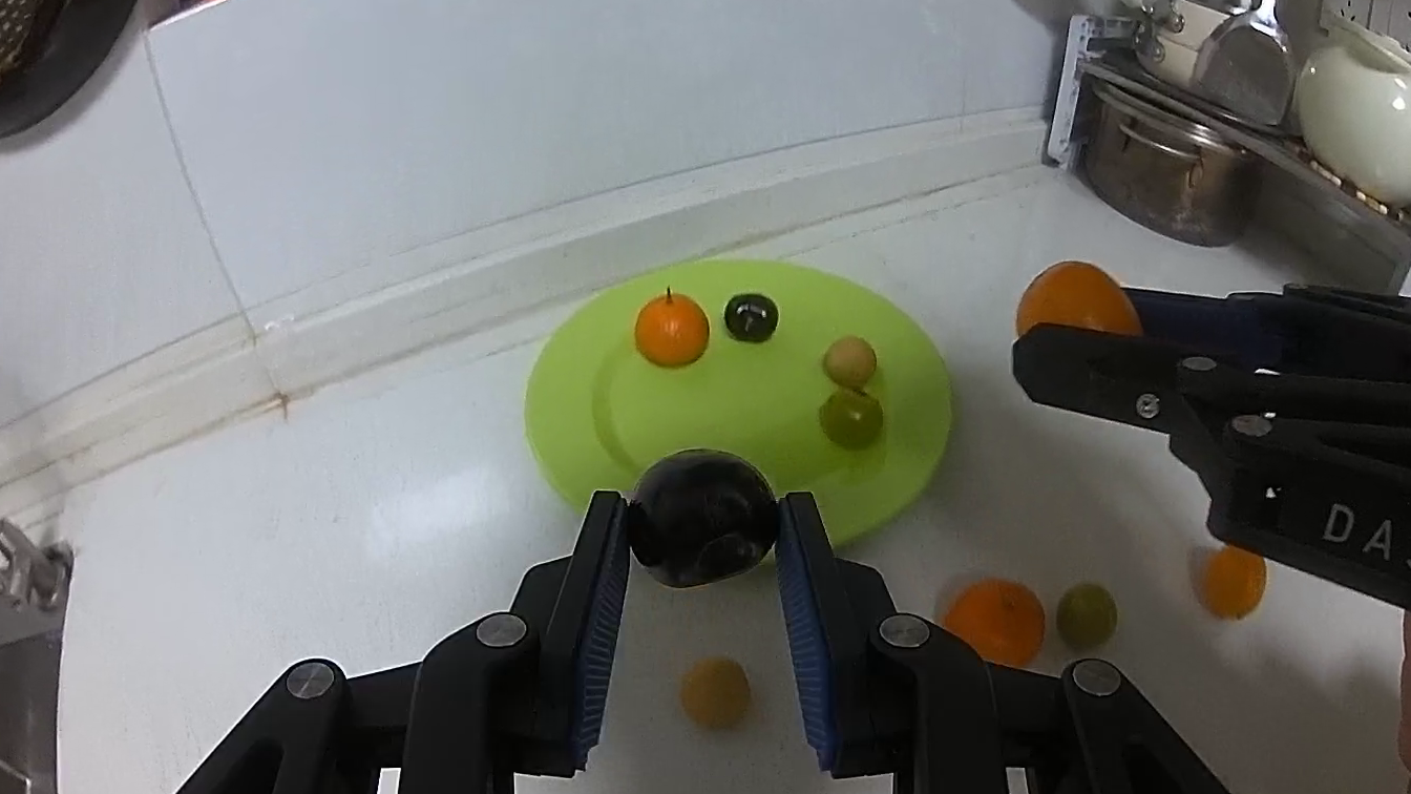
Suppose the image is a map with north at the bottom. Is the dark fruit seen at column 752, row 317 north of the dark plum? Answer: no
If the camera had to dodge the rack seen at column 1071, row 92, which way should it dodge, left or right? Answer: left
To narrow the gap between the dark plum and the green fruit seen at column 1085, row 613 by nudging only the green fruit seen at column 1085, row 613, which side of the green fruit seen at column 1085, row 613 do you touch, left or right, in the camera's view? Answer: right
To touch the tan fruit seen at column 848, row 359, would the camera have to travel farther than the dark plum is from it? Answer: yes
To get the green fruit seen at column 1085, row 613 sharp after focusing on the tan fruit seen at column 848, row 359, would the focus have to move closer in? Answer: yes
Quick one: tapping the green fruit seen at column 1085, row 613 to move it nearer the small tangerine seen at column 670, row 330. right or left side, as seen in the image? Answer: right
